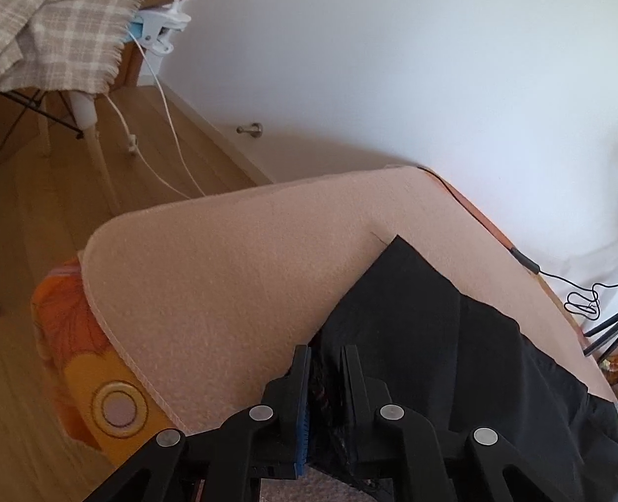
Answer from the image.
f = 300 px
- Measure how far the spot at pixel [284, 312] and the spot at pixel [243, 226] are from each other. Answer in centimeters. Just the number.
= 6.7
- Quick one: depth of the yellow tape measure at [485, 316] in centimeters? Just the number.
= Can't see any yellow tape measure.
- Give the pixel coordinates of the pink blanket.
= [232, 269]
